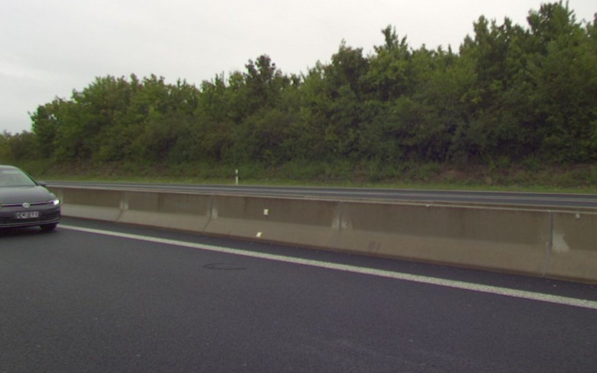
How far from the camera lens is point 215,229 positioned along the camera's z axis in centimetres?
1185

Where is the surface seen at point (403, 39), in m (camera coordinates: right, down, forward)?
(8.10, -11.02, 44.98)

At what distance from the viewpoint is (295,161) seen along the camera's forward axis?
45.1 meters

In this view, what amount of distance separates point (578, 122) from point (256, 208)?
26343mm

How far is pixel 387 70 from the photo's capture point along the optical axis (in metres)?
41.9

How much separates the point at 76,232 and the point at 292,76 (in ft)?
171

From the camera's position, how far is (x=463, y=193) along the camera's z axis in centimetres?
2998

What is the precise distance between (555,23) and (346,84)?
52.4 feet

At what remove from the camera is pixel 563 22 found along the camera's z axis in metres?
36.4

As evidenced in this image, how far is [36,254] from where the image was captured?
1029 centimetres

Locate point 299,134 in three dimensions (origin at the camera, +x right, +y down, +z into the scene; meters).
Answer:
(0.11, -3.86, 45.17)

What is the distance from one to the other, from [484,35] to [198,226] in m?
32.4

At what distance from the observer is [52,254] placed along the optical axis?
33.8 ft

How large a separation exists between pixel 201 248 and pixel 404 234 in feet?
12.1

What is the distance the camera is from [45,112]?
3136 inches

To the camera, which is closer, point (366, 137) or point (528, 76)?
point (528, 76)

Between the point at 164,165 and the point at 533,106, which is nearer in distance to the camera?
the point at 533,106

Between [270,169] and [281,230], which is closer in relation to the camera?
[281,230]

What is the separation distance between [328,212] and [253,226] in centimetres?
187

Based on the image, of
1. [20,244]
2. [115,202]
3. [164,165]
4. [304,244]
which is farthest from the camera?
[164,165]

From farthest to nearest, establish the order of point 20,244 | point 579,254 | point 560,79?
point 560,79 → point 20,244 → point 579,254

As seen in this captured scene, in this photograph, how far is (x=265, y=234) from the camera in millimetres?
10820

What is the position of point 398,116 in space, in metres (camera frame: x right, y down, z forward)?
(6.60, -4.49, 38.91)
